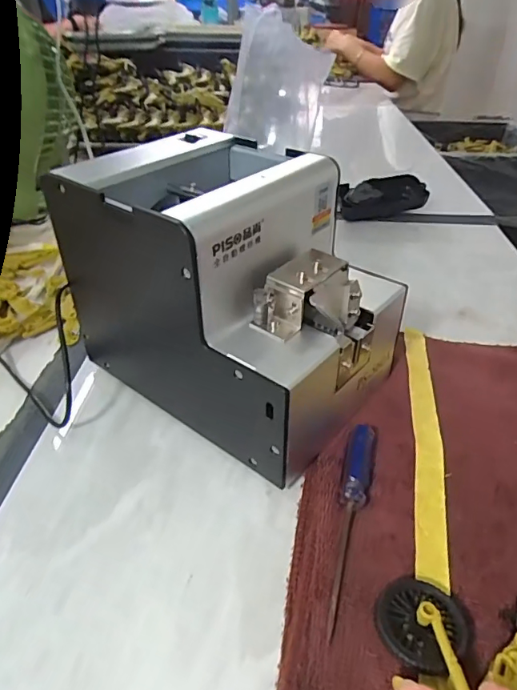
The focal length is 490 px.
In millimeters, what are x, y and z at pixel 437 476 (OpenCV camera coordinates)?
(100, 73, 275)

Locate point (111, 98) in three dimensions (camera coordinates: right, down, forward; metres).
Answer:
(-0.258, -0.432, 0.864)

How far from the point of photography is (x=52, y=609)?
0.744 ft

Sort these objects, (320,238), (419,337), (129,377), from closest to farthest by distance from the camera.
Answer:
(320,238)
(129,377)
(419,337)

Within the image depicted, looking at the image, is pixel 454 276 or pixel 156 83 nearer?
pixel 454 276

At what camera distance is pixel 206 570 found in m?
0.245

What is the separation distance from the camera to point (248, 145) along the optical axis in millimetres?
329

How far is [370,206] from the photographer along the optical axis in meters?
0.572

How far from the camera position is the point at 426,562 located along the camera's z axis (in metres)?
0.237

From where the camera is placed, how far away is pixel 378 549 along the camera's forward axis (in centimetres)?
24.3

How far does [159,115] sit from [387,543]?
79.5cm

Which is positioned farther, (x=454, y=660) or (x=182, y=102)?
(x=182, y=102)

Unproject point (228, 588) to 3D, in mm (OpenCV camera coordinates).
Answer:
(-14, 118, 238)

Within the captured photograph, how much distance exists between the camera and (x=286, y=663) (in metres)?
0.203

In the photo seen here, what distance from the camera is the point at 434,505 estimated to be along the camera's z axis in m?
0.262

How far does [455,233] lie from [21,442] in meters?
0.497

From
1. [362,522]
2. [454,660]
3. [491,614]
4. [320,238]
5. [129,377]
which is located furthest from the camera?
[129,377]

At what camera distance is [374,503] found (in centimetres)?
26.4

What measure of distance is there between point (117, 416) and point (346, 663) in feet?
0.646

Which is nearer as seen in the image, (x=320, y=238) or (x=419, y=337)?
(x=320, y=238)

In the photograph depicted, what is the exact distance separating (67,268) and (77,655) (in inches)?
8.63

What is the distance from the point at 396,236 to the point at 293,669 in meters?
0.469

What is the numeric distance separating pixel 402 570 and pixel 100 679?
14.1cm
